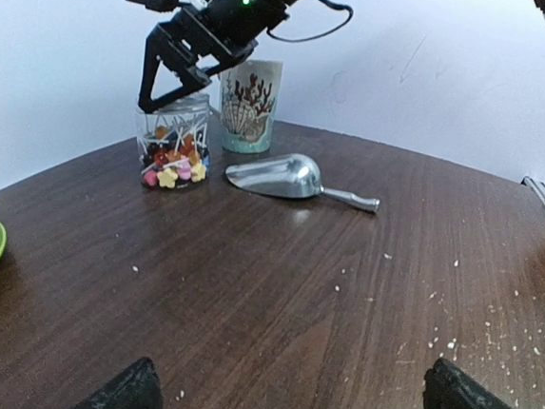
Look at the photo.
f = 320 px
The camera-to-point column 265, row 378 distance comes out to 0.154 metres.
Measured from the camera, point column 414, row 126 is 0.615 metres away.
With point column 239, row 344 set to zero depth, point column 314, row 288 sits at 0.049 metres.
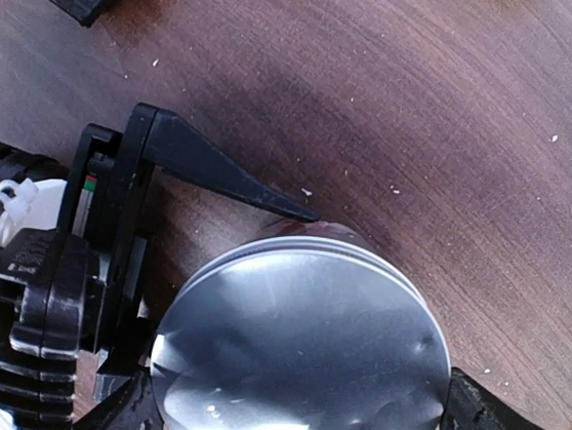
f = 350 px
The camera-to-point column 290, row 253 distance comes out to 0.083 metres.
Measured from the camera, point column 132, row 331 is 0.160 metres away.
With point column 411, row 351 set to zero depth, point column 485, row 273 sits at 0.094 metres.
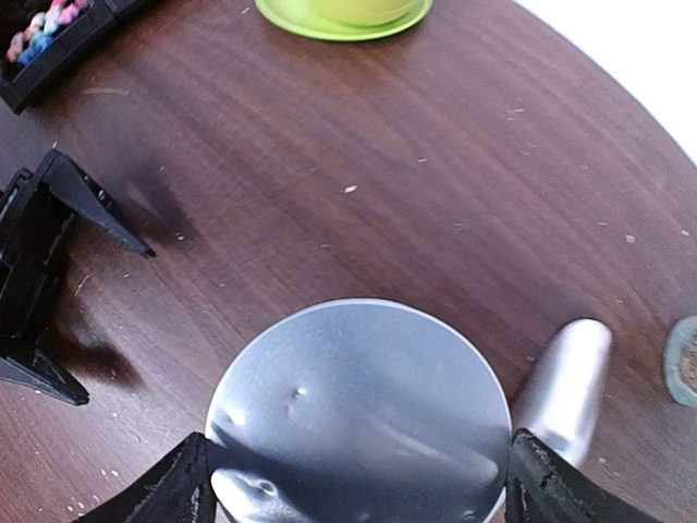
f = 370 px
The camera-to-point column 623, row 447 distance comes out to 0.202 metres.
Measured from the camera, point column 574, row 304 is 0.225 metres away.
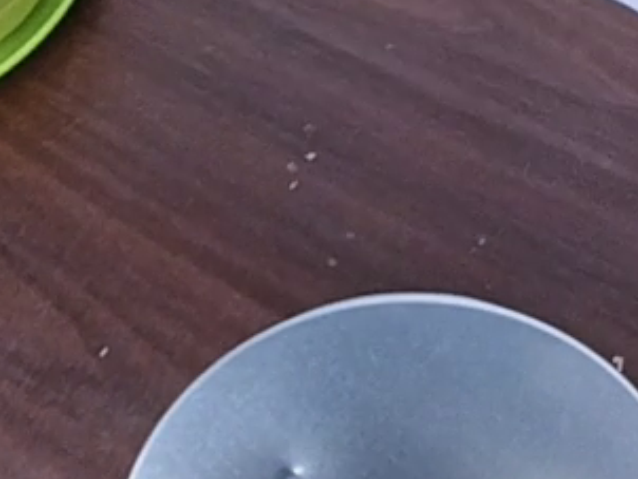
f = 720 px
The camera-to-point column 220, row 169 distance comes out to 0.256 metres.
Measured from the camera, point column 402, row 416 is 0.091 metres away.
